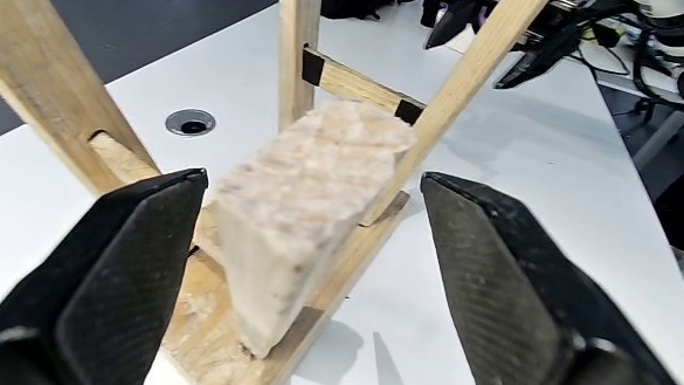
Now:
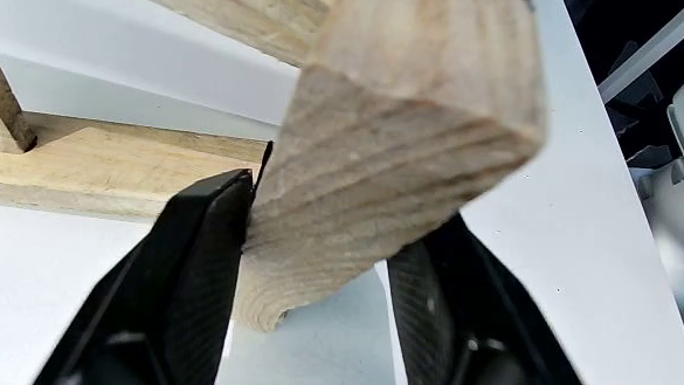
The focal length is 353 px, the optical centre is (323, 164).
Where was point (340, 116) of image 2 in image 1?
moved
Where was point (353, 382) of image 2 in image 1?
out of view
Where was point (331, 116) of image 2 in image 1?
moved
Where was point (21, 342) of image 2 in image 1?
out of view
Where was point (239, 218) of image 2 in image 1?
on the gripper
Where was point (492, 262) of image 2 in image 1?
on the gripper
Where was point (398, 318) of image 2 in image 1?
on the gripper
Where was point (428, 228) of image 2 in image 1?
on the gripper
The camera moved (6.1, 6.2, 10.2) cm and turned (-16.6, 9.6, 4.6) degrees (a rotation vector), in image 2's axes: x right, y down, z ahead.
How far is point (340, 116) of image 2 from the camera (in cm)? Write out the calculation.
Match in image 1: it moved, so can't triangulate
Depth ≈ 5.3 cm
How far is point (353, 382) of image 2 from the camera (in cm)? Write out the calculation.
Match in image 1: out of view, so can't triangulate
Depth ≈ 13.9 cm
